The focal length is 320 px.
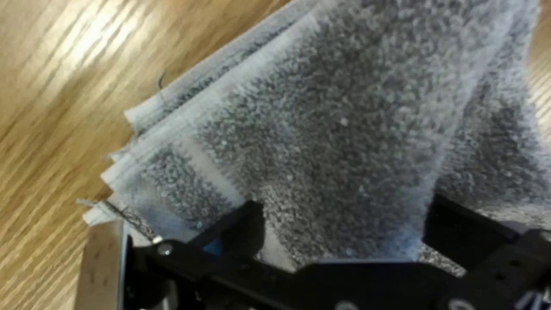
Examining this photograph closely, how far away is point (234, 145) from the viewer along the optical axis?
135 mm

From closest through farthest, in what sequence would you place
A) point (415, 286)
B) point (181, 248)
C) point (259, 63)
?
1. point (415, 286)
2. point (181, 248)
3. point (259, 63)

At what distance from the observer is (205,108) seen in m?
0.128

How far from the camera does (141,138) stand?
0.429 feet

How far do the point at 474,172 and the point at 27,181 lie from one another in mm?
196

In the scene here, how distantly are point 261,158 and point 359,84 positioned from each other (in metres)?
0.051

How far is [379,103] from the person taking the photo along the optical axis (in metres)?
0.125

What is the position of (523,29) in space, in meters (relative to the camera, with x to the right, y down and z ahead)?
(0.100, -0.051, 0.127)

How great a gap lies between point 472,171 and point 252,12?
0.119 meters

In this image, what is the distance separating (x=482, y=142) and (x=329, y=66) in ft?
0.255

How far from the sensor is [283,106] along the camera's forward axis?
0.133 meters

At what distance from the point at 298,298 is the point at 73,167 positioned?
113mm

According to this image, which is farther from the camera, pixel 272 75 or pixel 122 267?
pixel 272 75

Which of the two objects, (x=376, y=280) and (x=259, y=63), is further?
(x=259, y=63)

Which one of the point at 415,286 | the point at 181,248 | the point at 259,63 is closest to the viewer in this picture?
the point at 415,286

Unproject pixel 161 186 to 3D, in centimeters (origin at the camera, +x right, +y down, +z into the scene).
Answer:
(-4.9, 1.3, 13.6)

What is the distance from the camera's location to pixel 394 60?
0.121m

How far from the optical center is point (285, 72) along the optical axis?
0.129 meters

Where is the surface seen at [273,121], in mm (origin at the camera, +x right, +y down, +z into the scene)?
(-1, -15, 134)

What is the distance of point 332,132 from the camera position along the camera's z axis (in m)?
0.132

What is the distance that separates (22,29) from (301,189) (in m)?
0.125

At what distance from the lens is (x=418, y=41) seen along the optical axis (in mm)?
119
